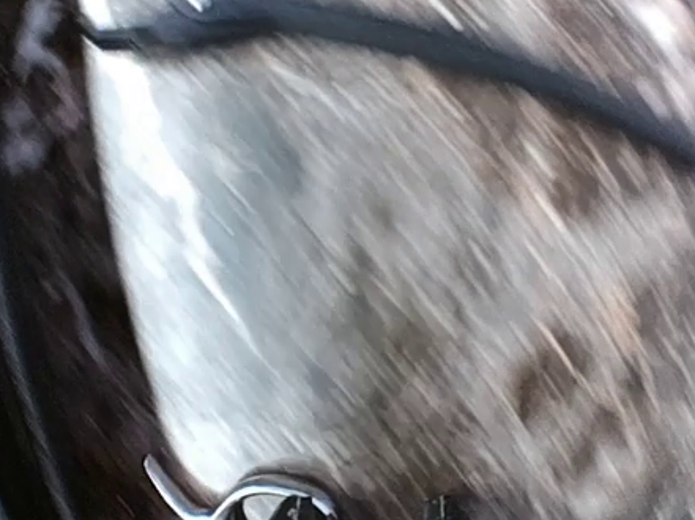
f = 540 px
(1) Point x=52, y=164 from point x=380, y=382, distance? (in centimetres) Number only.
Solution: 8.1
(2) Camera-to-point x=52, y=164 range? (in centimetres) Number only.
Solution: 10.2
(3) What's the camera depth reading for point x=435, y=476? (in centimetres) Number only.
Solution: 9.6
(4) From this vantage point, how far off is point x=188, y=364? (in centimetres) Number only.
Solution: 10.1
